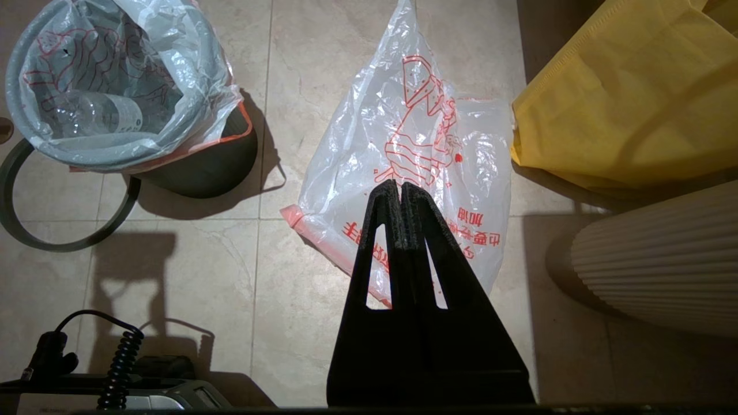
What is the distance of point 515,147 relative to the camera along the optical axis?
0.658 m

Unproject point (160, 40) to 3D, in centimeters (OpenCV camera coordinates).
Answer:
(-28.1, -22.5, 49.0)

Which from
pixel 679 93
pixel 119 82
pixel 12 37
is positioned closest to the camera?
pixel 679 93

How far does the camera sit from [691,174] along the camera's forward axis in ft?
1.573

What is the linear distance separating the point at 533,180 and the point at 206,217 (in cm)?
61.1

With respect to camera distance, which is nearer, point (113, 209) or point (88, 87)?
point (88, 87)

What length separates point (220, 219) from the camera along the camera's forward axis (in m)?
0.682

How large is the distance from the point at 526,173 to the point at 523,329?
282 mm

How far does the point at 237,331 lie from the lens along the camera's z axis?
2.083 feet

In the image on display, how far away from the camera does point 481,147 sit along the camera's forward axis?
59.7cm

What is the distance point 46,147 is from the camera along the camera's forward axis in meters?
0.424

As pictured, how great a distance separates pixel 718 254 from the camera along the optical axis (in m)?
0.333

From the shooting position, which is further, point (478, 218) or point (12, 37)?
point (12, 37)

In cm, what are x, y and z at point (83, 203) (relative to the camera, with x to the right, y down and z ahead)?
(-54.2, -0.9, 69.0)

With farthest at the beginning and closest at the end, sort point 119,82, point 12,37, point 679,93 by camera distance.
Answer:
point 12,37 → point 119,82 → point 679,93

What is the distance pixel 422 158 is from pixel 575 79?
9.76 inches

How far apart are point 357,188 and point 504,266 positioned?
0.299 meters

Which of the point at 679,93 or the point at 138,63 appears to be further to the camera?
the point at 138,63

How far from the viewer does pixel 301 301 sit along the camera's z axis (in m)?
0.645

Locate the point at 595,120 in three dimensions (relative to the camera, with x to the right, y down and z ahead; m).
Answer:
(0.316, -0.122, 0.511)

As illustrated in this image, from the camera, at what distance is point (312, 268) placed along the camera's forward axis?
65.9cm

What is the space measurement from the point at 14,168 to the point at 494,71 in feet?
3.120

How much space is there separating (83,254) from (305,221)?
448mm
